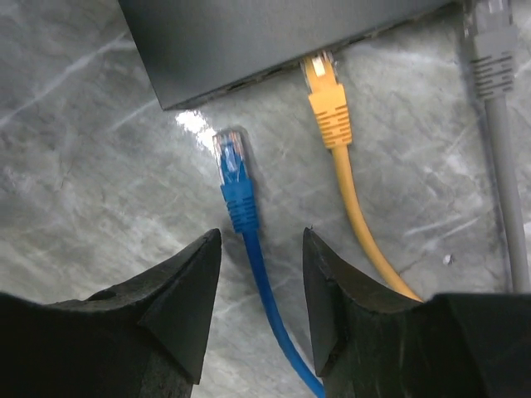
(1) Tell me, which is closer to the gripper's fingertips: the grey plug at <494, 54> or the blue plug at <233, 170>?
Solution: The blue plug.
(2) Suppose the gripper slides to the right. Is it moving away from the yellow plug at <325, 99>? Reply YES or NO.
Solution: NO.
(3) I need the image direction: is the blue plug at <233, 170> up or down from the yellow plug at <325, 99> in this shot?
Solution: Down.
